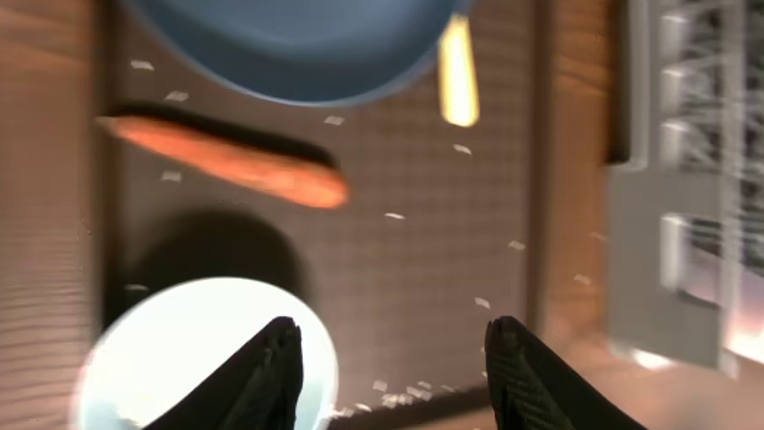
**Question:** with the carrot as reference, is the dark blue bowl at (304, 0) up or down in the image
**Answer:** up

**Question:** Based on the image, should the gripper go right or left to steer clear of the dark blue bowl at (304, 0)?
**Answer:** right

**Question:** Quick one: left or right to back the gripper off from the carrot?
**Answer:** right

